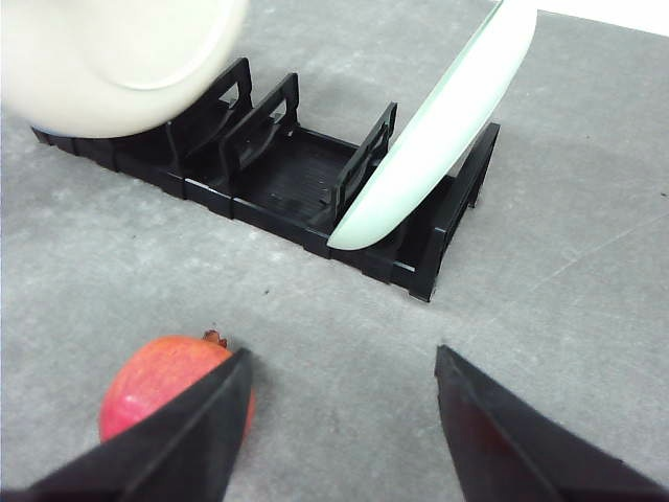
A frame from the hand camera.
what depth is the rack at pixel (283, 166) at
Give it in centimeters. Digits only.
42.3
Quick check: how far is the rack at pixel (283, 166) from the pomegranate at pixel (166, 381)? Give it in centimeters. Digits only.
23.7
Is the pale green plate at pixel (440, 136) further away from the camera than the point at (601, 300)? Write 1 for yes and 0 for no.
0
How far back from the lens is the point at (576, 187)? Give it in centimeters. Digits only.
41.8
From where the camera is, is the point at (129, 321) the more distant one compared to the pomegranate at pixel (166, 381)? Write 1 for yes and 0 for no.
1
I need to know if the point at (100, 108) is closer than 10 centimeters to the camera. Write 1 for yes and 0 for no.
0
